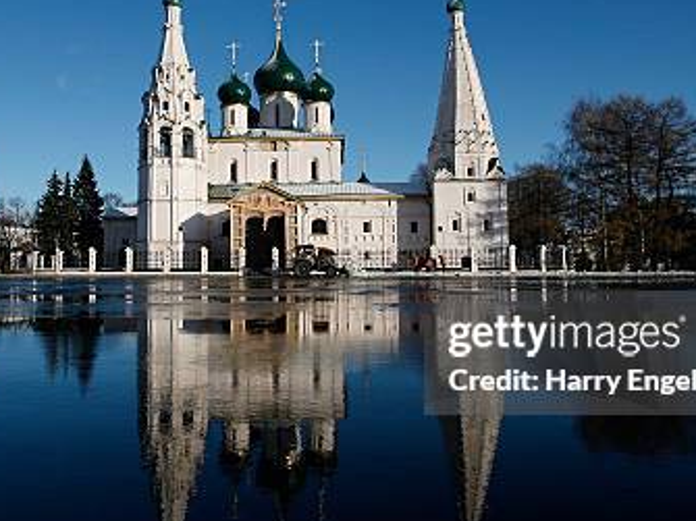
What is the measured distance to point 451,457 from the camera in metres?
5.41

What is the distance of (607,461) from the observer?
17.4 feet

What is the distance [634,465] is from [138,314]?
47.0ft

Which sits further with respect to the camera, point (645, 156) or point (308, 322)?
point (645, 156)

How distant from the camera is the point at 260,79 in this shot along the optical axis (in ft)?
227

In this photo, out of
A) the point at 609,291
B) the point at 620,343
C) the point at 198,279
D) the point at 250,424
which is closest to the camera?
the point at 250,424

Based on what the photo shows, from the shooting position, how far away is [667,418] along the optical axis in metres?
6.65

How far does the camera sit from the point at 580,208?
54770mm

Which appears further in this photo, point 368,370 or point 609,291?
point 609,291

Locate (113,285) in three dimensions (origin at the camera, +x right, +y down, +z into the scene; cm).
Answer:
(-1134, 119, 3833)

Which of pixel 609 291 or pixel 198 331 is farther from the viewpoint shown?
pixel 609 291

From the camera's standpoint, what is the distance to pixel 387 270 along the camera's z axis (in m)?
56.9

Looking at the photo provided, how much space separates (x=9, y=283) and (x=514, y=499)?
40.5m

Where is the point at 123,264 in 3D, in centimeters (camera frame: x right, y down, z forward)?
(-1815, 32, 6415)

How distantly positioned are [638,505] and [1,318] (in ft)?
50.1

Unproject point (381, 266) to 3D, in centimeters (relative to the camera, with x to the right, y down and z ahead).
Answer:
(245, 43, 6071)

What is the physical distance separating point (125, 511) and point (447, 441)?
2.49m

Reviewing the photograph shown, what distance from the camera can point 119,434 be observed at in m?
5.97

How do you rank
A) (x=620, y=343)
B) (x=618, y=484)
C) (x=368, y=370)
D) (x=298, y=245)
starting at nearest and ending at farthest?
(x=618, y=484) → (x=368, y=370) → (x=620, y=343) → (x=298, y=245)

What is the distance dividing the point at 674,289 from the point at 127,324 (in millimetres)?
19879

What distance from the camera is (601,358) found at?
10.6 metres

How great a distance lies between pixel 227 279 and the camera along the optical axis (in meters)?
46.5

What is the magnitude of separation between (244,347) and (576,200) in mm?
47302
